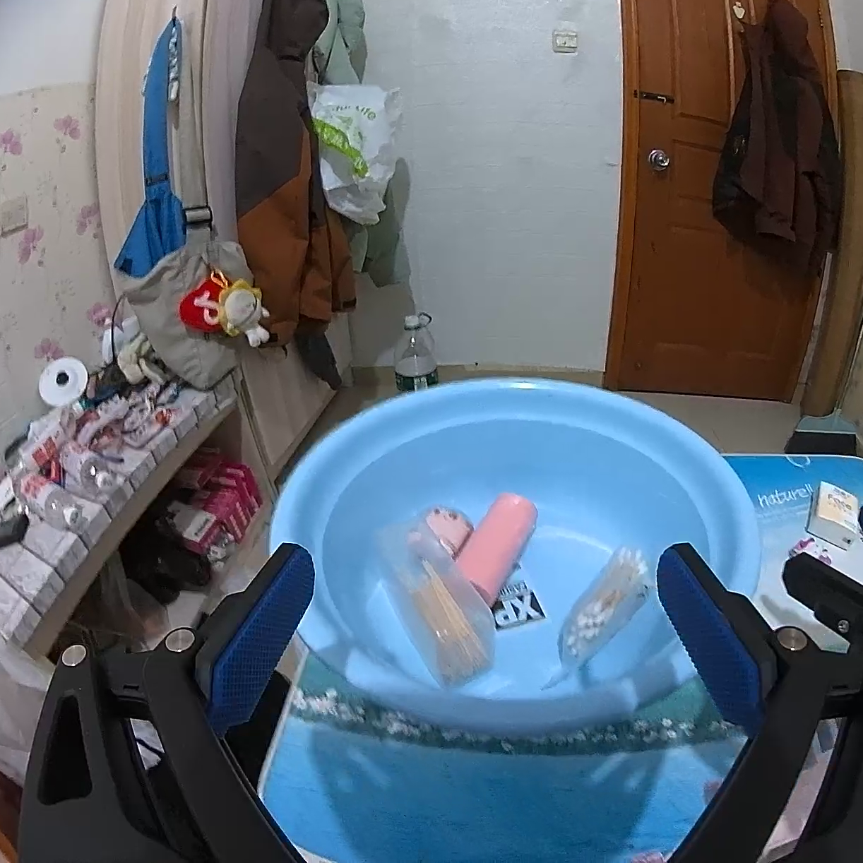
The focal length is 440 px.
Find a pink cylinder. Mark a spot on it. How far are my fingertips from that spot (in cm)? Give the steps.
Where the fingertips would meet: pixel (483, 536), depth ≈ 13.1 cm
Pink cylinder: pixel (487, 558), depth ≈ 26.2 cm
Forward = object depth - fingertip depth = 26.2 - 13.1 = 13.1 cm
Right of the fingertips ≈ 0.2 cm
Down from the fingertips ≈ 4.9 cm
Total distance = sqrt(forward^2 + right^2 + down^2) = sqrt(13.1^2 + 0.2^2 + 4.9^2) = 14.0 cm
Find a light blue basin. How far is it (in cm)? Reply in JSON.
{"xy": [613, 472], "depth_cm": 30.1}
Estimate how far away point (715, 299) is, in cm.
140.8
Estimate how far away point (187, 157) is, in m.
0.600
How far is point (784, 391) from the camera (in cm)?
157.6
